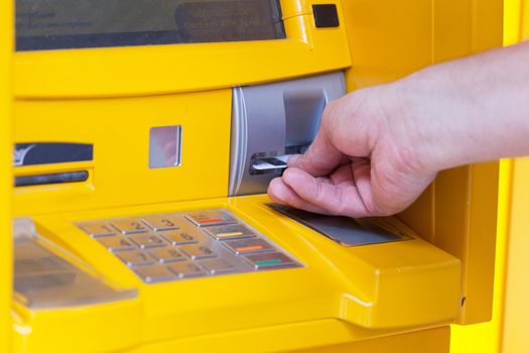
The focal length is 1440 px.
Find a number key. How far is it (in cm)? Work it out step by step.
Location: (130, 226)
Endpoints: (112, 224), (147, 229)
Size in pixels = √((147 - 112)² + (229 - 224)²) = 35 px
True size ≈ 2.2 cm
Depth = focal length × true size / size in pixels = 1440 × 2.2 / 35 = 90.5 cm
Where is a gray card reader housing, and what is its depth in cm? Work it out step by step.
Location: (275, 126)
Endpoints: (229, 194), (340, 72)
Size in pixels = √((340 - 229)² + (194 - 72)²) = 165 px
True size ≈ 11.0 cm
Depth = focal length × true size / size in pixels = 1440 × 11.0 / 165 = 96.0 cm
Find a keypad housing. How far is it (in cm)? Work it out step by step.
Location: (186, 245)
Endpoints: (76, 223), (301, 265)
Size in pixels = √((301 - 76)² + (265 - 223)²) = 229 px
True size ≈ 14.0 cm
Depth = focal length × true size / size in pixels = 1440 × 14.0 / 229 = 88.0 cm
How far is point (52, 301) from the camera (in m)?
0.782
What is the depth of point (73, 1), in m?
0.927
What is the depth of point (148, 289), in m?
0.820
